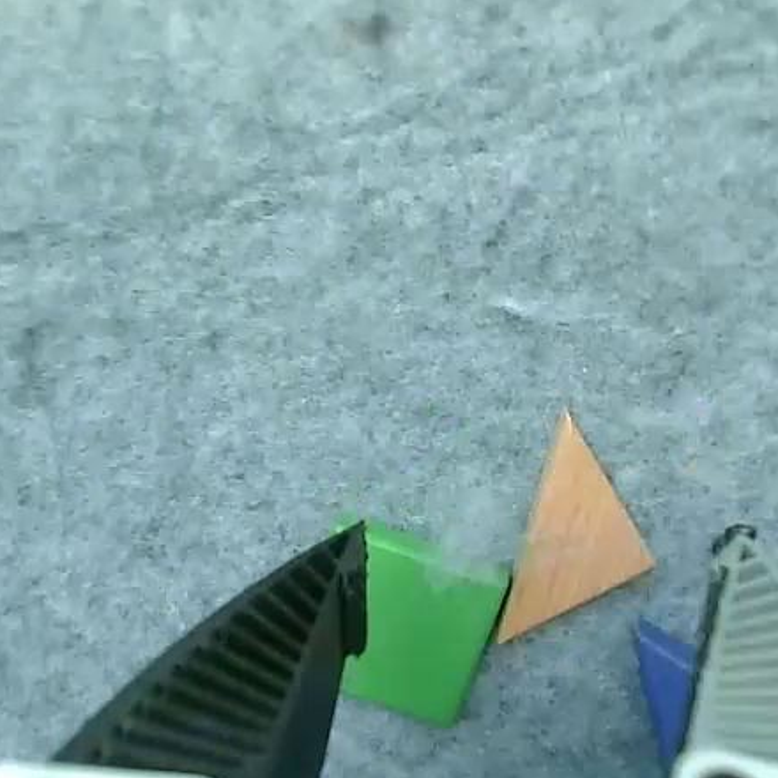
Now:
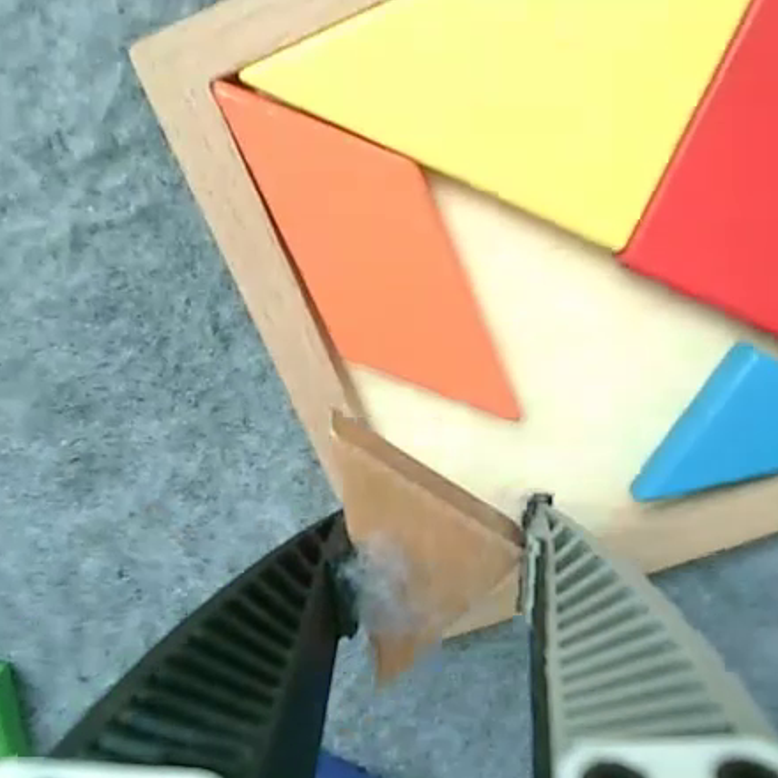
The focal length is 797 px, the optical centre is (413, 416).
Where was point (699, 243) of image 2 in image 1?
out of view
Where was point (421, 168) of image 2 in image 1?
out of view
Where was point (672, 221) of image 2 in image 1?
out of view
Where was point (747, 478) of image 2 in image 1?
out of view
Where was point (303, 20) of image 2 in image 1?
out of view
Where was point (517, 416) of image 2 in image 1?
out of view
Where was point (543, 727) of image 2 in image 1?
on the gripper
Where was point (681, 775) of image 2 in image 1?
on the gripper
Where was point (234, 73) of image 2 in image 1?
out of view
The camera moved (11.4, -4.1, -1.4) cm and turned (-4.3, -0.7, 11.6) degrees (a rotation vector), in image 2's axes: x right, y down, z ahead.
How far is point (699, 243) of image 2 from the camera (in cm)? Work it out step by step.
Same point in image 1: out of view, so can't triangulate
Depth by eye ≈ 13.4 cm
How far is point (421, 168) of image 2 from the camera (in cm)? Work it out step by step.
Same point in image 1: out of view, so can't triangulate
Depth by eye ≈ 13.3 cm
